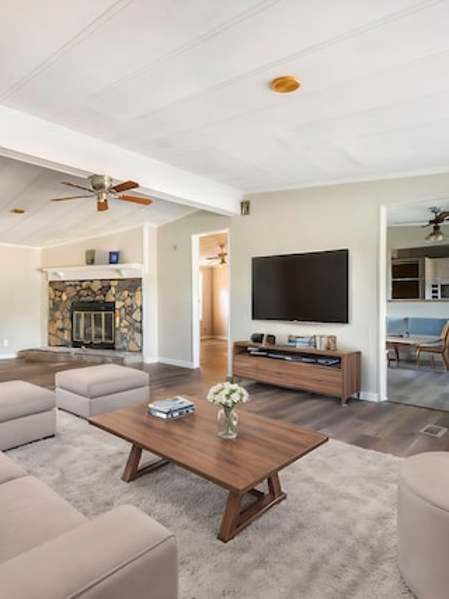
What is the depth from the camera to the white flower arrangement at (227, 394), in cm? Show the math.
Edges: (208, 390), (249, 399)
Actual size parallel to the image plane ~ 24.0 cm
Apparent size = sqrt((249 - 208)**2 + (399 - 390)**2) = 42 px
Focal length ~ 400 px
Distance from the camera = focal length * actual size / apparent size = 400 * 24.0 / 42 = 228.6 cm
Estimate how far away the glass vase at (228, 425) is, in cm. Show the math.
Edges: (227, 407), (227, 439)
Actual size parallel to the image plane ~ 18.4 cm
Apparent size = 439 - 407 = 32 px
Distance from the camera = focal length * actual size / apparent size = 400 * 18.4 / 32 = 230.0 cm
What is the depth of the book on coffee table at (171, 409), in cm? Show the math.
Edges: (148, 413), (194, 403)
Actual size parallel to the image plane ~ 31.9 cm
Apparent size = sqrt((194 - 148)**2 + (413 - 403)**2) = 47 px
Distance from the camera = focal length * actual size / apparent size = 400 * 31.9 / 47 = 271.5 cm
